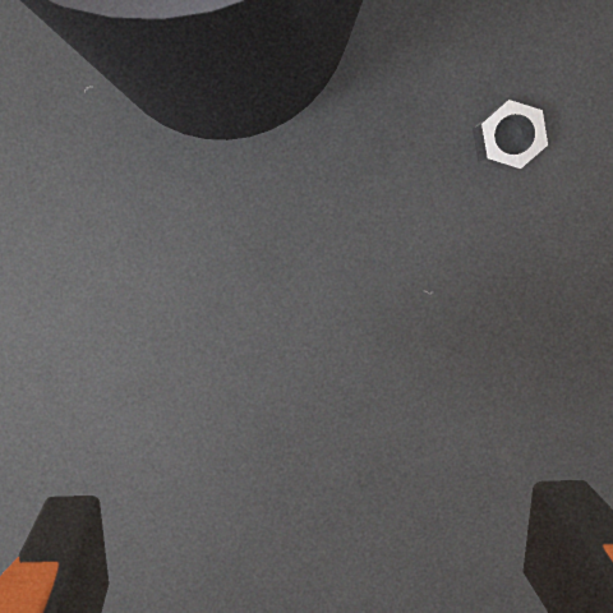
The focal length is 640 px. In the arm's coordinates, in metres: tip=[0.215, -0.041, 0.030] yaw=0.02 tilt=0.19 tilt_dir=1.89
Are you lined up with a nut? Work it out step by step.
Nut: at (529, 129)
Going straight down, the gripper lands at: (296, 386)
Error right in the image ~ 0.064 m
Error up in the image ~ 0.072 m
Image right, in the arm's axes = (cos(yaw), sin(yaw)) = (cos(0.02), sin(0.02)) = (1.000, 0.020)
Image up, in the arm's axes = (-sin(yaw), cos(yaw)) = (-0.020, 1.000)
Move = error right * image right + error up * image up = 0.064 * (1.000, 0.020) + 0.072 * (-0.020, 1.000) = (0.063, 0.073) m
Target = tip + move = (0.215, -0.041) + (0.063, 0.073) = (0.278, 0.032) m
Distance to move = sqrt(0.063**2 + 0.073**2) = 0.096 m
Lined up (within 0.02 m)? 0.096 >= 0.02, so no
